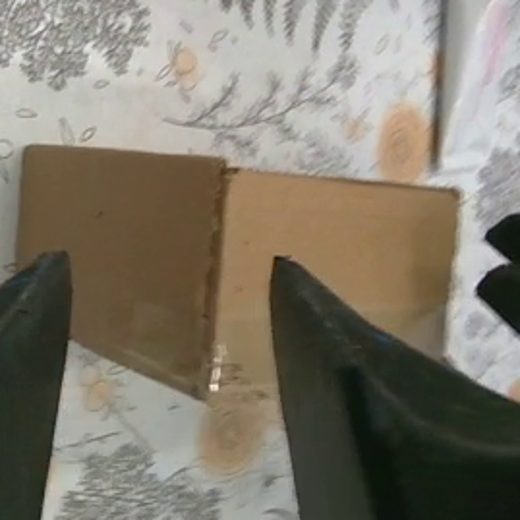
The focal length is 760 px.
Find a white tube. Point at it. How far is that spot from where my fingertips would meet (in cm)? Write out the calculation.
Where the fingertips would meet: at (169, 276), depth ≈ 14.9 cm
White tube: at (470, 4), depth ≈ 40.1 cm
Ahead = object depth - fingertip depth = 40.1 - 14.9 = 25.2 cm
Right of the fingertips ≈ 15.8 cm
Down from the fingertips ≈ -11.3 cm
Total distance = √(ahead² + right² + down²) = √(25.2² + 15.8² + (-11.3)²) = 31.8 cm
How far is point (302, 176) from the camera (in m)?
0.203
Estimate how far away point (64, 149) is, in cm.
24.4
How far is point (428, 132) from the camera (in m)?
0.414
